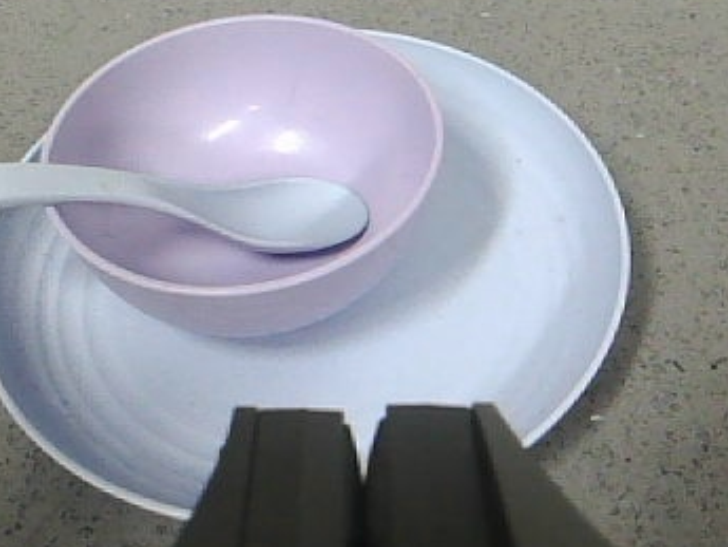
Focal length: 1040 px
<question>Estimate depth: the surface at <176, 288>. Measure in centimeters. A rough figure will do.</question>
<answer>30 centimeters</answer>
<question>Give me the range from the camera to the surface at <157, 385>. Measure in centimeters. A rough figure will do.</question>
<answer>35 centimeters</answer>
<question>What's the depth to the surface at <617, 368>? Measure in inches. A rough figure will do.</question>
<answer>14 inches</answer>
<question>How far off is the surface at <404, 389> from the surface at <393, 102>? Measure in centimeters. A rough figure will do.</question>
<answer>10 centimeters</answer>
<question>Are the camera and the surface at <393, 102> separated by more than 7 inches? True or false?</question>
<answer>true</answer>
